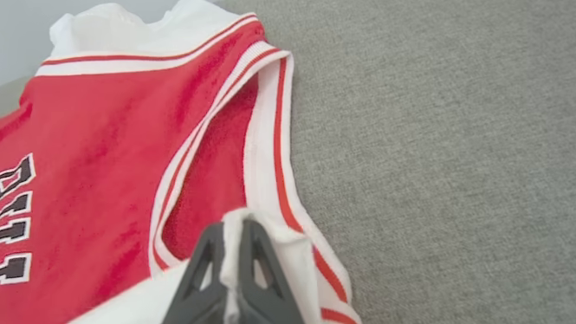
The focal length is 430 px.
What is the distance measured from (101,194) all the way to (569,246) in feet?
0.62

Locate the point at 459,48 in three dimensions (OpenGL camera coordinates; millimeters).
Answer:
(81, 53, -219)

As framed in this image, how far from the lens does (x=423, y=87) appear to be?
20.6cm

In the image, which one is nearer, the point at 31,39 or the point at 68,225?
the point at 68,225

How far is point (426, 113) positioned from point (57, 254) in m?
0.17

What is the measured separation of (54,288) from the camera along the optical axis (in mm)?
162

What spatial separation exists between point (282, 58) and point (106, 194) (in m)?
0.12

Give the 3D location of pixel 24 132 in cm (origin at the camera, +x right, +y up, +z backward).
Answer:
(-16.4, 1.9, -25.4)

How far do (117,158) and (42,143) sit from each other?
59 mm

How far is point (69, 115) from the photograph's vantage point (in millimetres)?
243

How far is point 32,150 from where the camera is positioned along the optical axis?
9.21 inches

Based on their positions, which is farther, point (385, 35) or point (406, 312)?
point (385, 35)

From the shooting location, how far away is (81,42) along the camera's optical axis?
287 millimetres

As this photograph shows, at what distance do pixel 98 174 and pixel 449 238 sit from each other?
16.0 cm

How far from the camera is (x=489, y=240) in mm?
148

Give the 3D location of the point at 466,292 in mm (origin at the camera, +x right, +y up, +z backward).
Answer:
(58, -42, -138)

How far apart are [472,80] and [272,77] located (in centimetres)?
9.4

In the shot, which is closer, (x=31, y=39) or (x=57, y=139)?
(x=57, y=139)

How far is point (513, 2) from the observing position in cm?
23.6

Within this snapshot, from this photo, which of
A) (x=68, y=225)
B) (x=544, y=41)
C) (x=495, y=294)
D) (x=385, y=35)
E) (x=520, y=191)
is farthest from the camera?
(x=385, y=35)

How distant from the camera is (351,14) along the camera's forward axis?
266 millimetres

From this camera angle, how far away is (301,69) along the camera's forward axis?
237mm

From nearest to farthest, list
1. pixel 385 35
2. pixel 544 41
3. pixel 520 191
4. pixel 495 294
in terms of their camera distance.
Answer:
1. pixel 495 294
2. pixel 520 191
3. pixel 544 41
4. pixel 385 35
